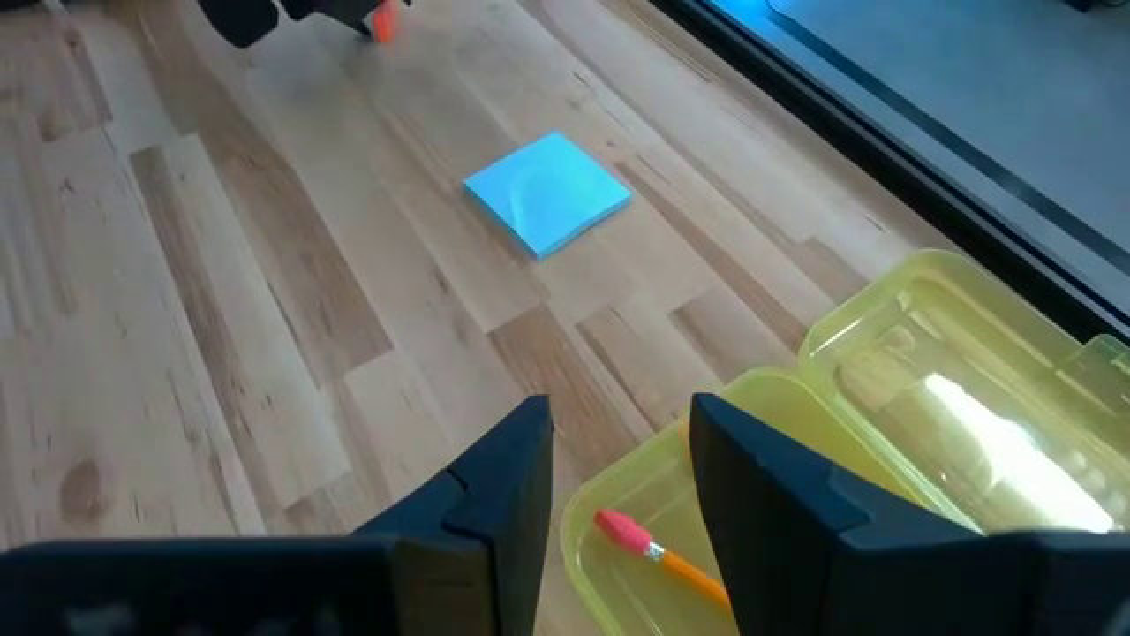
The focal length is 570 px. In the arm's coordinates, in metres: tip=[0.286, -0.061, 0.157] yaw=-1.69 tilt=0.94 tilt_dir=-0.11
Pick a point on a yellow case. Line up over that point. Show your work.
Yellow case: at (917, 407)
Where the gripper would land: (605, 572)
Gap right in the image ≈ 0.165 m
Gap up in the image ≈ 0.080 m
Image right, in the arm's axes = (cos(yaw), sin(yaw)) = (cos(-1.69), sin(-1.69)) = (-0.119, -0.993)
Image up, in the arm's axes = (-sin(yaw), cos(yaw)) = (0.993, -0.119)
Move = gap right · image right + gap up · image up = 0.165 · (-0.119, -0.993) + 0.080 · (0.993, -0.119) = (0.060, -0.173) m
Target = tip + move = (0.286, -0.061) + (0.060, -0.173) = (0.346, -0.234) m
Length of the move = √(0.060² + (-0.173)²) = 0.183 m
Lined up before the move (within 0.02 m)? 0.183 ≥ 0.02, so no
